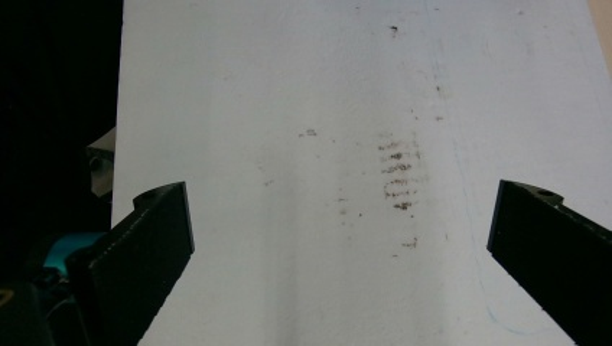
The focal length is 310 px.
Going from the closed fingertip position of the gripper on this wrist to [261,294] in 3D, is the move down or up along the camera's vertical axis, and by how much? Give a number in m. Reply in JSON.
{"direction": "down", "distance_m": 0.090}

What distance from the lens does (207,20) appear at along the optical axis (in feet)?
0.954

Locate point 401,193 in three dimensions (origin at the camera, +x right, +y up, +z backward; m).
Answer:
(0.086, -0.019, -0.279)

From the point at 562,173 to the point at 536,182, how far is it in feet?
0.105

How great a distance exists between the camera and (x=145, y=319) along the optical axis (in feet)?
0.242

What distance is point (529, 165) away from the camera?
0.997 feet

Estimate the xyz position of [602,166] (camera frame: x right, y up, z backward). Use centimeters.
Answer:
(30.1, 0.6, -31.5)

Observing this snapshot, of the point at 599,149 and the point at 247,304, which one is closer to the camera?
the point at 247,304

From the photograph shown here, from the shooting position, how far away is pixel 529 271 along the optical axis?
0.085 m

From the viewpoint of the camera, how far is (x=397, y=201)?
0.909 feet

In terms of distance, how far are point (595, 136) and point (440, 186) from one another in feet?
0.613

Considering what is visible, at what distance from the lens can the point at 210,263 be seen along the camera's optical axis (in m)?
0.246

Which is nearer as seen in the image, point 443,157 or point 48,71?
point 443,157

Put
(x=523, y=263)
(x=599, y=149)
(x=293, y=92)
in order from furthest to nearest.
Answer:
(x=599, y=149), (x=293, y=92), (x=523, y=263)

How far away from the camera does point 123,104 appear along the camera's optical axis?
0.264 metres

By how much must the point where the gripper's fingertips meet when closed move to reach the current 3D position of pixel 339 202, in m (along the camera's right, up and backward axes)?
(0.021, -0.019, -0.158)

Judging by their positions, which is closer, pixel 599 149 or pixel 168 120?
pixel 168 120

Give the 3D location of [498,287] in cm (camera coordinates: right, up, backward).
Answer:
(16.9, -10.1, -27.3)

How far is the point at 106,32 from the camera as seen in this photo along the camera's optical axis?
34.8 cm

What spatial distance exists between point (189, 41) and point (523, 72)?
1.107 ft

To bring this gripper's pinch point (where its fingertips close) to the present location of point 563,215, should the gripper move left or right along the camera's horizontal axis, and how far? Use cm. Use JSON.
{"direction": "right", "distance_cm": 5.3}

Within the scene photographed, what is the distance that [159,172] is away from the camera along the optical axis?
256mm

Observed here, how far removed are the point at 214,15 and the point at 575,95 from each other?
0.379 meters

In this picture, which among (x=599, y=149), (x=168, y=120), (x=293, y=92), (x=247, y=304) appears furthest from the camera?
(x=599, y=149)

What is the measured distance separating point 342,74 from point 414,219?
0.491 feet

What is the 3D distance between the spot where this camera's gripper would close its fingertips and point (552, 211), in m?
0.063
